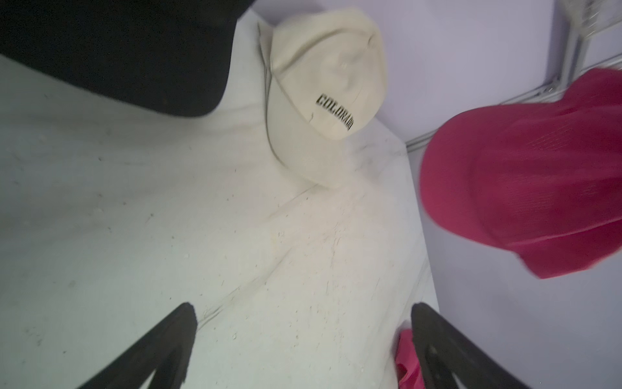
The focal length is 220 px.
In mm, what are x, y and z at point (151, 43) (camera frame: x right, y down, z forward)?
(-122, -110, 172)

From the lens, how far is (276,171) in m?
0.291

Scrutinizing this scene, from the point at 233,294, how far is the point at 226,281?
0.014m

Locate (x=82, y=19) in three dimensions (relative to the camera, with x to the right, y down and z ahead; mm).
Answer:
(-148, -107, 144)

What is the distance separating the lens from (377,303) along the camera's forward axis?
38.8cm

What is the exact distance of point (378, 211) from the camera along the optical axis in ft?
1.570

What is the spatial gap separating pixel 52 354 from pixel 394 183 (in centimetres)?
61.1

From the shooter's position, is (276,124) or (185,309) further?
(276,124)

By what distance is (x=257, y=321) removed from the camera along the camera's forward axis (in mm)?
223

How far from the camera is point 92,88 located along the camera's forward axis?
0.474 ft

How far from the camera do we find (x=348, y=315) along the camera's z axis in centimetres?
32.5

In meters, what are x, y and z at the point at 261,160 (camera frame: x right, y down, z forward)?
(-0.057, -0.037, 0.279)

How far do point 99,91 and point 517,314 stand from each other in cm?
88.5

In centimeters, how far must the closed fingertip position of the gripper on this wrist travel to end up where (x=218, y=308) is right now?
14.1

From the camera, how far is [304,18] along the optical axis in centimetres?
27.9

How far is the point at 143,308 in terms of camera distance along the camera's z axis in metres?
0.163

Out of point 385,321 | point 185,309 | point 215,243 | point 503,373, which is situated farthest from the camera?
point 385,321

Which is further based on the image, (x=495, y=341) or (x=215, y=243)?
(x=495, y=341)

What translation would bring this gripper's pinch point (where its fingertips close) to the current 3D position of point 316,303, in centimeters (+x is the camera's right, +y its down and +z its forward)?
(1.3, 8.6, 19.0)

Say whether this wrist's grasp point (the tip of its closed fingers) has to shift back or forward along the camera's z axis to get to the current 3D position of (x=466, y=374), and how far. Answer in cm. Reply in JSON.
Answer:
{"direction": "back", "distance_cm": 3.0}

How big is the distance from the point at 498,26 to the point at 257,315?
629mm

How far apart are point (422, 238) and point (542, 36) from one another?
492mm

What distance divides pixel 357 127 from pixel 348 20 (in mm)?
143

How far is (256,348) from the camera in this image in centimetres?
21.5

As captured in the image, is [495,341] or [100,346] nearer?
[100,346]

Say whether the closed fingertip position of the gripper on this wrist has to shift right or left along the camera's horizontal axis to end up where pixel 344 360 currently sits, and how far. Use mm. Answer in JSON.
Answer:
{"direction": "right", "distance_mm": 52}

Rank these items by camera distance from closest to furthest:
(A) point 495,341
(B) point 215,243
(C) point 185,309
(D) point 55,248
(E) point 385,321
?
(C) point 185,309, (D) point 55,248, (B) point 215,243, (E) point 385,321, (A) point 495,341
